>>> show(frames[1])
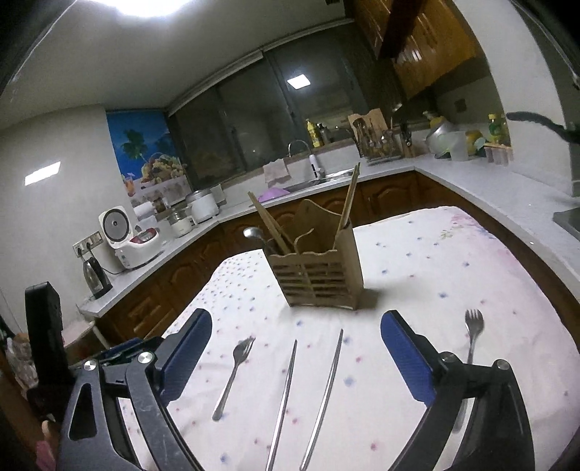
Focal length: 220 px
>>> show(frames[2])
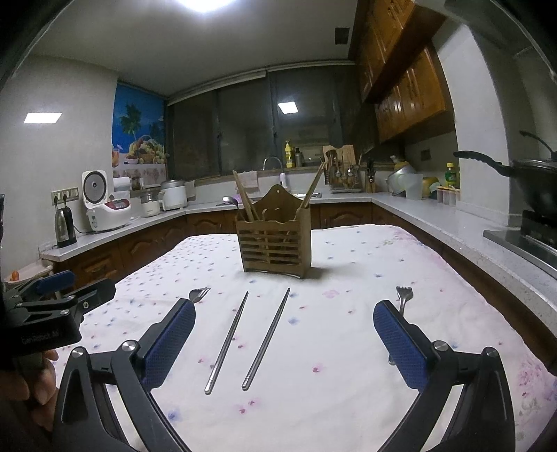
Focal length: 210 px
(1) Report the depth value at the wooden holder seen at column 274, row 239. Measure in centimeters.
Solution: 42.4
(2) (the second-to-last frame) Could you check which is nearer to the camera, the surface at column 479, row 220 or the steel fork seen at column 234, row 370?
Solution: steel fork seen at column 234, row 370
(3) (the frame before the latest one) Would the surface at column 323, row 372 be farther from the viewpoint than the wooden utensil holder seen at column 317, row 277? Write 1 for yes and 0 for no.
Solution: 0
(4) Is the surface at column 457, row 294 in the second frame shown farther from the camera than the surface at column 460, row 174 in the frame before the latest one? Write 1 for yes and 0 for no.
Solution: 0
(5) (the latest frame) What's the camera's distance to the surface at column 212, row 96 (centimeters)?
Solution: 199.9
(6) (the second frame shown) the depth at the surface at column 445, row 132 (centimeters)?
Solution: 97.5
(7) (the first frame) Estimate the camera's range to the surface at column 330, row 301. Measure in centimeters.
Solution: 37.8
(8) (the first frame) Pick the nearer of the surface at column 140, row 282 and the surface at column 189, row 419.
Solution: surface at column 189, row 419
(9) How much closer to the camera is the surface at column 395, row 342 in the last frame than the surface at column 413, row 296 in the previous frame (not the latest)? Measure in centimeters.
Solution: 24.4
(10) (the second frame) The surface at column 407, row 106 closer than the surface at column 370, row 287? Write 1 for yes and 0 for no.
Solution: 0
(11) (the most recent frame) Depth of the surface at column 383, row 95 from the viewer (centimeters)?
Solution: 134.3
